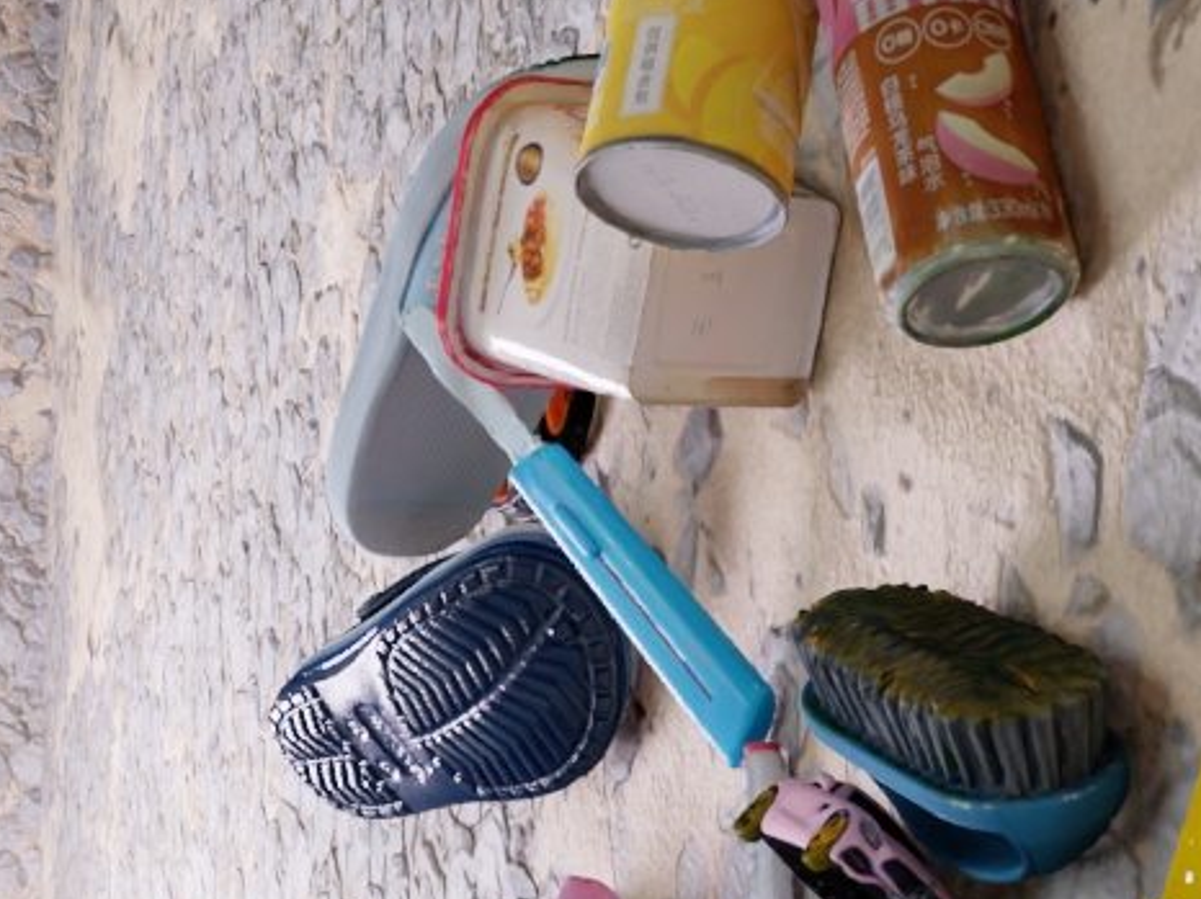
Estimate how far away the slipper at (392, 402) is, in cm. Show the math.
Opposite edges: (423, 151), (455, 543)
Actual size across the view ≈ 15.9 cm
Apparent size = √((455 − 423)² + (543 − 151)²) = 393 px
Focal length ≈ 2360 px
Depth = focal length × actual size ÷ apparent size = 2360 × 15.9 ÷ 393 = 95.5 cm
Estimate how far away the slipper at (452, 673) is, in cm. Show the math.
Opposite edges: (314, 792), (601, 605)
Actual size across the view ≈ 15.1 cm
Apparent size = √((601 − 314)² + (792 − 605)²) = 343 px
Depth = focal length × actual size ÷ apparent size = 2360 × 15.1 ÷ 343 = 103.9 cm
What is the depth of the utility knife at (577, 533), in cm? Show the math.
Opposite edges: (408, 309), (769, 749)
Actual size across the view ≈ 21.2 cm
Apparent size = √((769 − 408)² + (749 − 309)²) = 569 px
Depth = focal length × actual size ÷ apparent size = 2360 × 21.2 ÷ 569 = 87.9 cm
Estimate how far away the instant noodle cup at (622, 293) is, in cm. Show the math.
Opposite edges: (445, 231), (839, 228)
Actual size across the view ≈ 14.2 cm
Apparent size = √((839 − 445)² + (231 − 228)²) = 394 px
Depth = focal length × actual size ÷ apparent size = 2360 × 14.2 ÷ 394 = 85.1 cm
